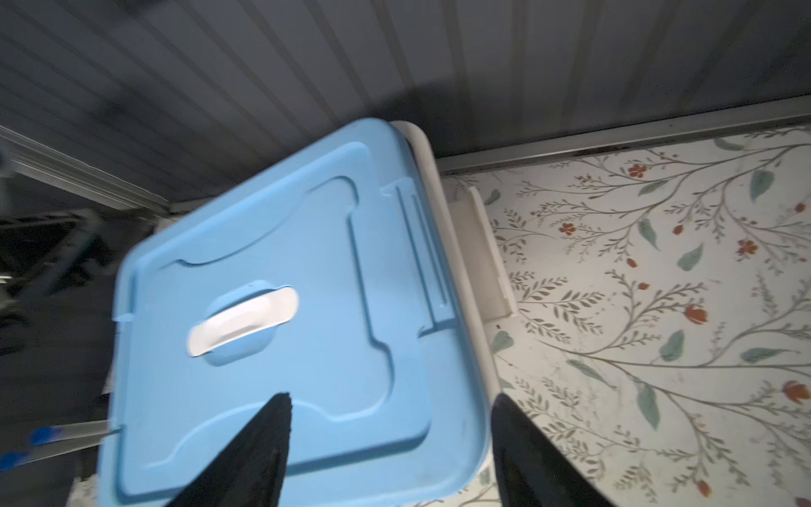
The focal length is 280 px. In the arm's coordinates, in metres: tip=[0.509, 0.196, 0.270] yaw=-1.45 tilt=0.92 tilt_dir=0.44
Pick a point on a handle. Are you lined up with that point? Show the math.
Handle: pixel (271, 309)
Going straight down, the gripper lands at: (435, 395)
Error right in the image ≈ -0.125 m
Error up in the image ≈ 0.052 m
Image right, in the arm's axes = (cos(yaw), sin(yaw)) = (cos(-1.45), sin(-1.45)) = (0.121, -0.993)
Image up, in the arm's axes = (-sin(yaw), cos(yaw)) = (0.993, 0.121)
Move = error right * image right + error up * image up = -0.125 * (0.121, -0.993) + 0.052 * (0.993, 0.121) = (0.037, 0.130) m
Goal = tip + move = (0.509, 0.196) + (0.037, 0.130) = (0.546, 0.326) m
Distance to move = sqrt(0.037^2 + 0.130^2) = 0.135 m
Lined up (within 0.02 m)? 0.135 >= 0.02, so no
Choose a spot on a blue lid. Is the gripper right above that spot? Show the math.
Blue lid: pixel (325, 227)
Going straight down, the gripper lands at: (435, 395)
Error right in the image ≈ -0.083 m
Error up in the image ≈ 0.110 m
Image right, in the arm's axes = (cos(yaw), sin(yaw)) = (cos(-1.45), sin(-1.45)) = (0.121, -0.993)
Image up, in the arm's axes = (-sin(yaw), cos(yaw)) = (0.993, 0.121)
Move = error right * image right + error up * image up = -0.083 * (0.121, -0.993) + 0.110 * (0.993, 0.121) = (0.099, 0.096) m
Goal = tip + move = (0.509, 0.196) + (0.099, 0.096) = (0.608, 0.292) m
Distance to move = sqrt(0.099^2 + 0.096^2) = 0.138 m
Lined up (within 0.02 m)? 0.138 >= 0.02, so no
